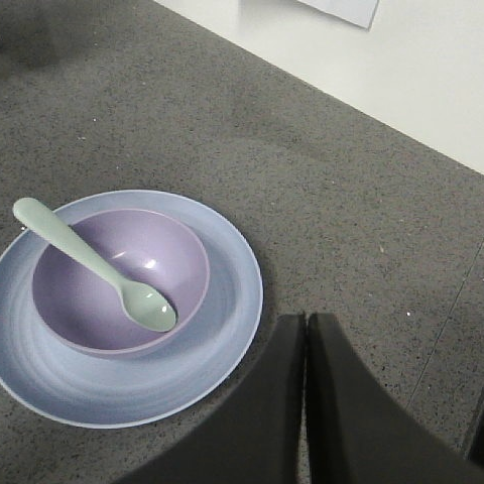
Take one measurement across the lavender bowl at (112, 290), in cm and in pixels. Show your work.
Actual span ≈ 13.2 cm
Endpoints: (59, 339), (184, 225)
Span in pixels = √((184 - 59)² + (339 - 225)²) = 169 px
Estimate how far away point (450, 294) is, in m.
0.51
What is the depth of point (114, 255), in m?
0.46
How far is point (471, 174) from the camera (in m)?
0.63
